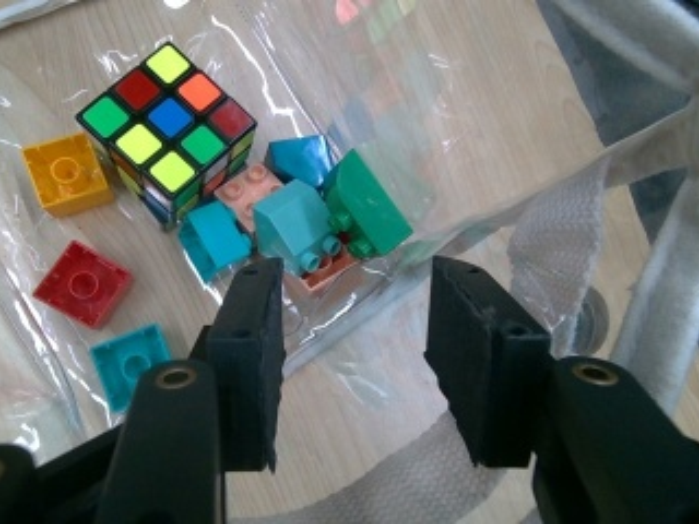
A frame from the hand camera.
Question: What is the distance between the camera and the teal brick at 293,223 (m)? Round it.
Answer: Roughly 0.23m

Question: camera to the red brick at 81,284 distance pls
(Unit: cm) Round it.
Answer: Roughly 22cm

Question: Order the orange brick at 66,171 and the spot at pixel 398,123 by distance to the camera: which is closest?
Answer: The orange brick at 66,171

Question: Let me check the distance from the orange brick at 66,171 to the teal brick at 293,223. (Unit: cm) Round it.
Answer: Roughly 12cm

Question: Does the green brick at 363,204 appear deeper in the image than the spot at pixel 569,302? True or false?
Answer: True

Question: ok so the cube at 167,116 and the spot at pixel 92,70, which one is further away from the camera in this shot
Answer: The spot at pixel 92,70

